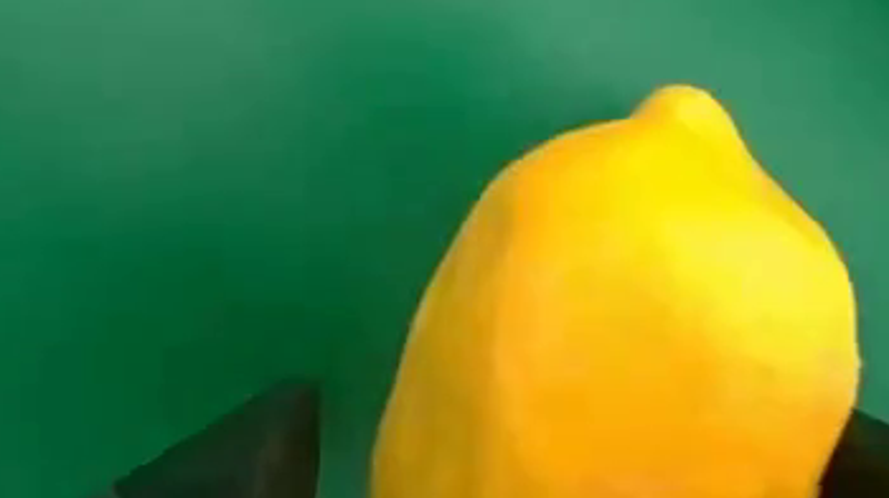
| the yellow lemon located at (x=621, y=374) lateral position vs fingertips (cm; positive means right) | 0.4 |
